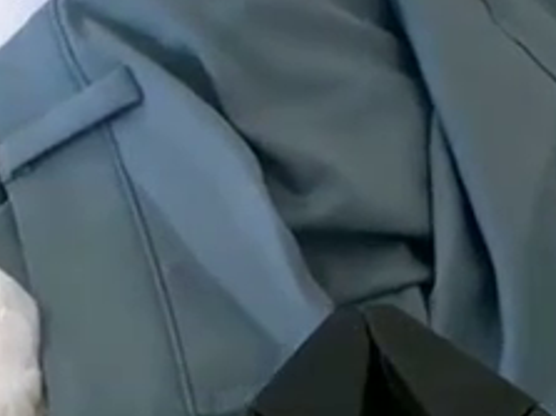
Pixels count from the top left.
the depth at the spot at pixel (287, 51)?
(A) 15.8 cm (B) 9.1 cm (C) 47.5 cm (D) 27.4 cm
(D) 27.4 cm

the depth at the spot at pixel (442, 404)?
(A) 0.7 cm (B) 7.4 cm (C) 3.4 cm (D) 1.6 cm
(B) 7.4 cm

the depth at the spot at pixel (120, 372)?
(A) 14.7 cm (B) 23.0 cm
(B) 23.0 cm

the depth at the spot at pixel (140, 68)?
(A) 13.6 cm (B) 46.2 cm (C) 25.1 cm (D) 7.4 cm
(C) 25.1 cm

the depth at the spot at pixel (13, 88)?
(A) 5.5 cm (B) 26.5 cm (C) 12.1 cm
(B) 26.5 cm

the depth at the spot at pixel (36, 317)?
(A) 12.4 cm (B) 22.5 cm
(B) 22.5 cm

